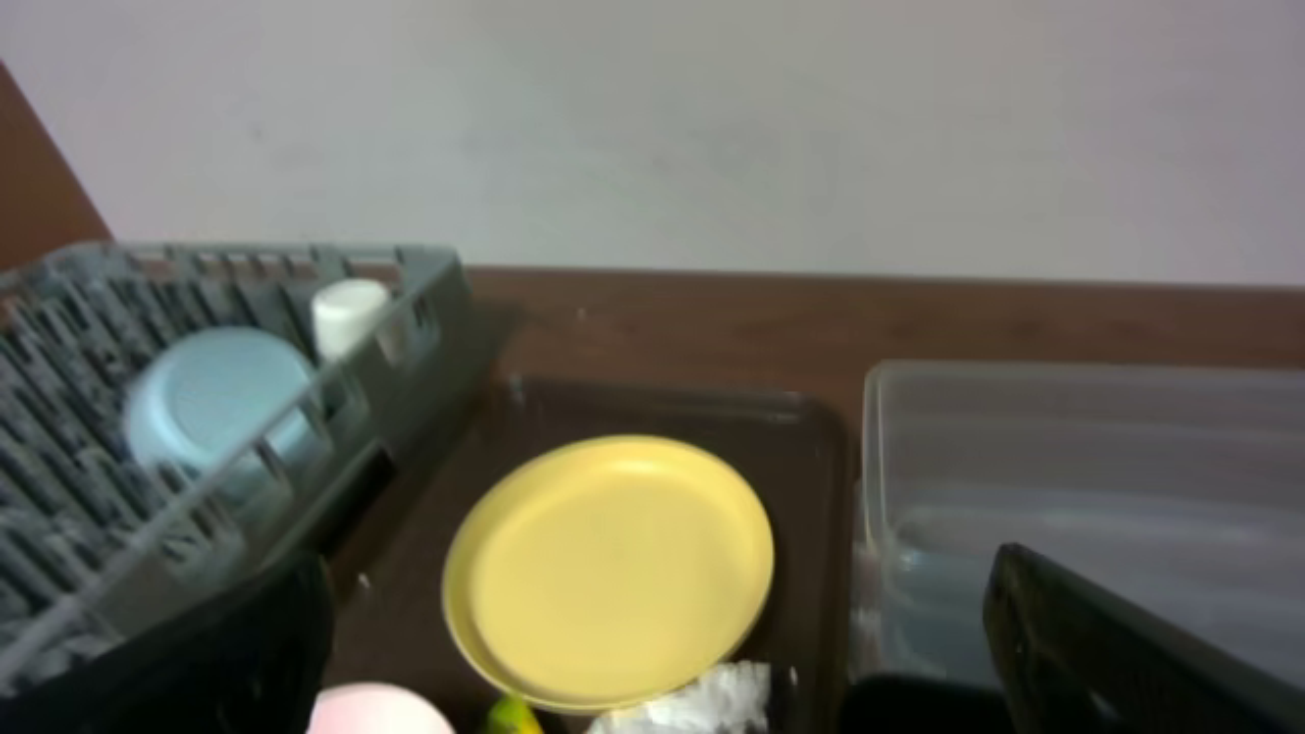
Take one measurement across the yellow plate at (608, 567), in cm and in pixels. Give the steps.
Real span ≈ 18.1 cm
Edges: (454, 634), (762, 510)
Apparent span = √((762 − 454)² + (634 − 510)²) = 332 px
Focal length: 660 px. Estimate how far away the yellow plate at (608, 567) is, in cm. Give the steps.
Depth = focal length × real span / apparent span = 660 × 18.1 / 332 = 36.0 cm
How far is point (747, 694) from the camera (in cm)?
29.2
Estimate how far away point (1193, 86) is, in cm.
46.9
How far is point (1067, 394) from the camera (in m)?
0.33
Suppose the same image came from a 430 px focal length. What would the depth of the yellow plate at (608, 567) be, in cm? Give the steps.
Depth = focal length × real span / apparent span = 430 × 18.1 / 332 = 23.4 cm
